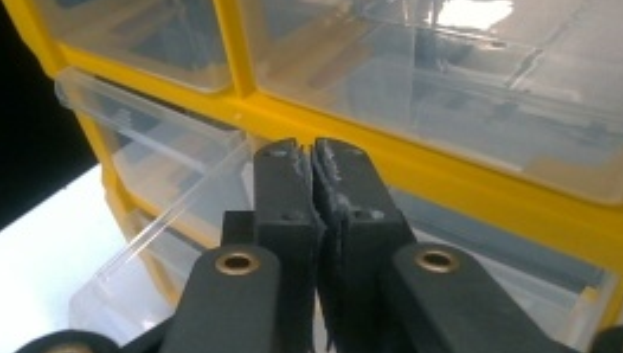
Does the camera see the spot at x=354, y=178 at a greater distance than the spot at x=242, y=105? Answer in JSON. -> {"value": false}
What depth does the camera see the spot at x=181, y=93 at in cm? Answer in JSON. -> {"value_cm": 19}
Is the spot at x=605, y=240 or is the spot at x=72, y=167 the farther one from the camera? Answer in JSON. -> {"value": "spot at x=72, y=167"}
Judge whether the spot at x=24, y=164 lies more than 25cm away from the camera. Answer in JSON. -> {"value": true}
